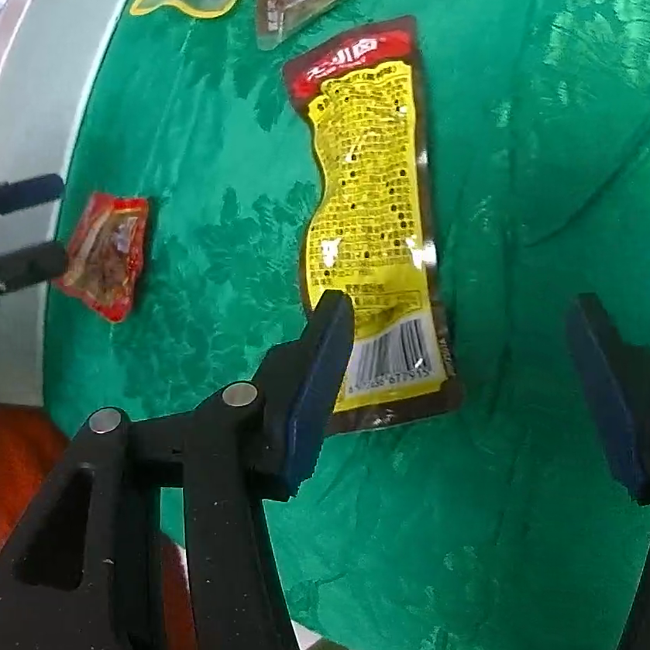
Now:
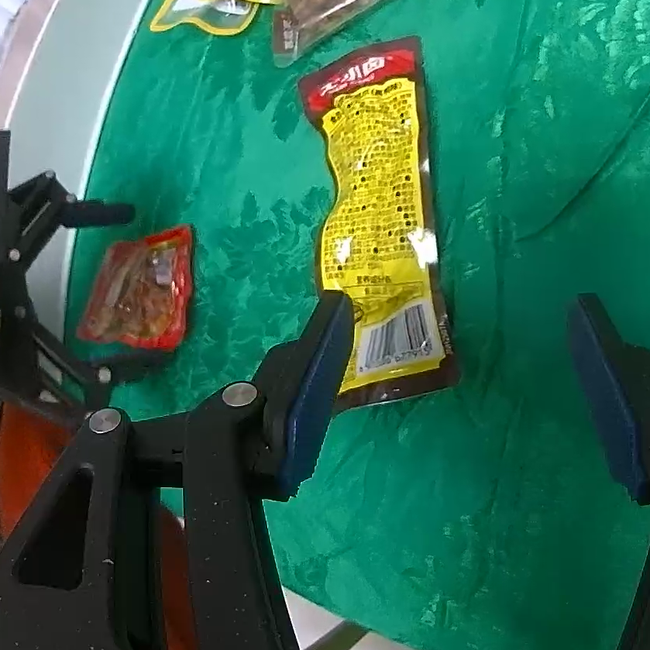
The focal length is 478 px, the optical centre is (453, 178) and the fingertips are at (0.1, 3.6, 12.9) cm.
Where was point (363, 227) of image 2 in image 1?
[352, 229]
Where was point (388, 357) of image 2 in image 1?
[381, 378]
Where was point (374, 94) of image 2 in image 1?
[365, 79]
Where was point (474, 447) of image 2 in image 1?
[477, 474]
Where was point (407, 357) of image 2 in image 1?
[402, 378]
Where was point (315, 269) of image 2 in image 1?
[300, 274]
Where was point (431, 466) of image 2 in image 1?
[430, 492]
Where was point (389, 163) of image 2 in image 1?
[381, 156]
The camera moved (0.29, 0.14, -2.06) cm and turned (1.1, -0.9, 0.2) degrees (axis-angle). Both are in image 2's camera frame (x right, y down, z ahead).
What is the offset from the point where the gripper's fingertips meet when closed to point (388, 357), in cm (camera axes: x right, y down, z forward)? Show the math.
In image 1: (381, 378)
Lens distortion: significant, but it mostly cancels in the depth
Corrected for the turn = (381, 378) rotated by (-1.1, 0.9, -0.2) degrees = (389, 389)
Parallax in y = 389 − 357 = 32 px
Pixels from centre = 389 − 178 = 211 px
Depth = (focal length × move down − pixels from centre × move ahead) / parallax = (478 × 0.14 − 211 × (-2.06)) / 32 = (66.92 − (-434.66)) / 32 = 501.58 / 32 = 15.7 cm
Right of the camera ≈ -2.3 cm
Down from the camera ≈ 6.2 cm
Offset = (right, down, depth) − fingertips = (-2.3, 6.2, 15.7) − (0.1, 3.6, 12.9) = (-2.4, 2.6, 2.8) cm
Between the fingers? no
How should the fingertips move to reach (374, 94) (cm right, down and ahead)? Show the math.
In image 1: (365, 79)
Lens distortion: small
Corrected for the turn = (365, 79) rotated by (-1.1, 0.9, -0.2) degrees = (373, 89)
Parallax in y = 89 − 94 = -5 px, too small to triangulate
Estimated depth ≈ 20.3 cm
Right of the camera = (x − centre x) × depth / focal length = (374 − 453) × 20.3 / 478 = -3.4 cm
Down from the camera = (y − centre y) × depth / focal length = (94 − 178) × 20.3 / 478 = -3.6 cm
Offset = (right, down, depth) − fingertips = (-3.4, -3.6, 20.3) − (0.1, 3.6, 12.9) = (-3.5, -7.2, 7.4) cm
Between the fingers? no
